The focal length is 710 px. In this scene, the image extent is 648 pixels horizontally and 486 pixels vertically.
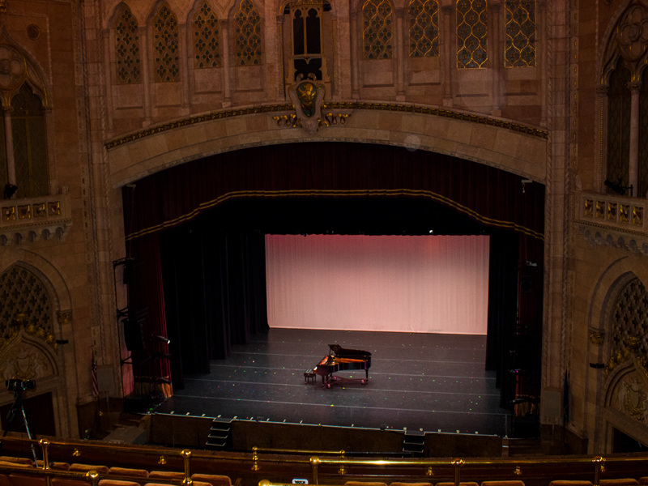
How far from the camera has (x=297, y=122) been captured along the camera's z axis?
14797 millimetres

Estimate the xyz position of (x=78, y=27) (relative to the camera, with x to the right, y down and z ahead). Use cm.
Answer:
(-536, -471, 1547)

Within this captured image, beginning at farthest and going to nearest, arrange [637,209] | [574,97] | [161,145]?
[161,145]
[574,97]
[637,209]

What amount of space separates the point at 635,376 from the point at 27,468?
971cm

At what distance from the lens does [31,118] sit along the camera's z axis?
1490 centimetres

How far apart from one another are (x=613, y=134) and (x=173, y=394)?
39.3 feet

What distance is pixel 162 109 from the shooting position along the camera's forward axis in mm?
15586

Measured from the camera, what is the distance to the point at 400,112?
565 inches

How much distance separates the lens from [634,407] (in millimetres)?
12125

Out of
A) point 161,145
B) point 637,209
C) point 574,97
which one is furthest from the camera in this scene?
point 161,145

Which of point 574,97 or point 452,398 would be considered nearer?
point 574,97

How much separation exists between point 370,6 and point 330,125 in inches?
98.8

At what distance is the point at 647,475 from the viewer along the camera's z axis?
8.50 metres

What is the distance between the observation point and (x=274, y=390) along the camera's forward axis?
1778cm

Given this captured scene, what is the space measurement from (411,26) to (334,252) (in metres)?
9.69

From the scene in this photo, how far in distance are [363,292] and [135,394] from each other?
836cm

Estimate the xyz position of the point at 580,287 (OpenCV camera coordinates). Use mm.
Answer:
(4833, 848, 13328)

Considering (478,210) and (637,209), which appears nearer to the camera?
(637,209)

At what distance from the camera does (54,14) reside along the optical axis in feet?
49.2

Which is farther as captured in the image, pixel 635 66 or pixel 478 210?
pixel 478 210

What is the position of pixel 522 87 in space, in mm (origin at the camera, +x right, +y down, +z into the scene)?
(3835, -3007, 13633)

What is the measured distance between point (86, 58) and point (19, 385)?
8757 millimetres

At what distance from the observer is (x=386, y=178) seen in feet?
50.3
